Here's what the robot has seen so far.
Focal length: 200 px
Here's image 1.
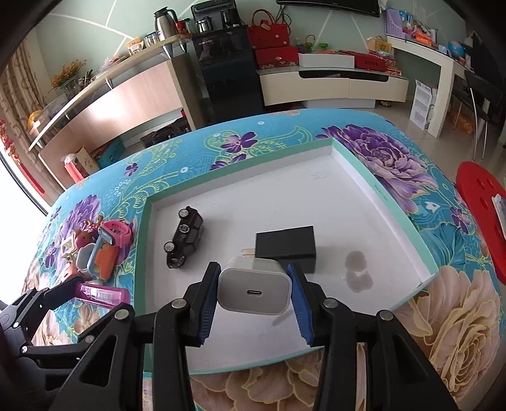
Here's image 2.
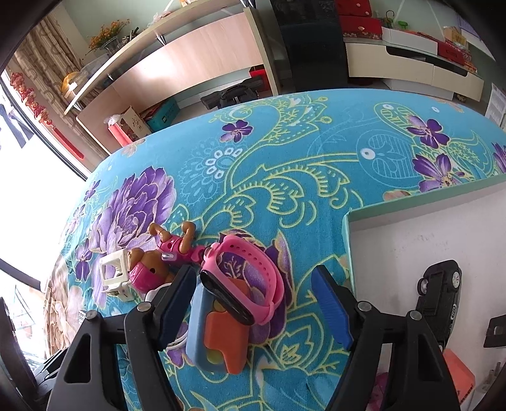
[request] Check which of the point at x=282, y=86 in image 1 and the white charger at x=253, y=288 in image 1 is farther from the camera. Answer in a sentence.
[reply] It's the point at x=282, y=86 in image 1.
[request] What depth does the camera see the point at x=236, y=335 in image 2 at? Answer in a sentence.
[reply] I'd say 4.4 in.
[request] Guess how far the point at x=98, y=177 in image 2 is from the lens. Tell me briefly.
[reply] 13.7 in.
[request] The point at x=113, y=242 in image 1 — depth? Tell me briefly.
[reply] Estimated at 8.7 in.
